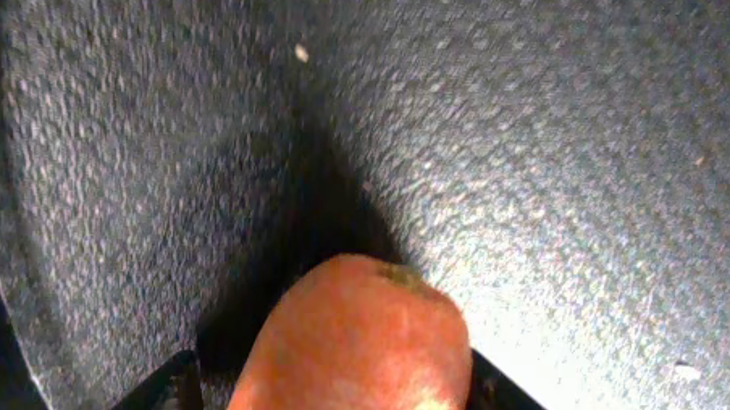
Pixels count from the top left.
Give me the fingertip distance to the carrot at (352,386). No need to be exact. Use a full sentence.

Measured from the fingertips, the carrot at (352,386) is 25 mm away.

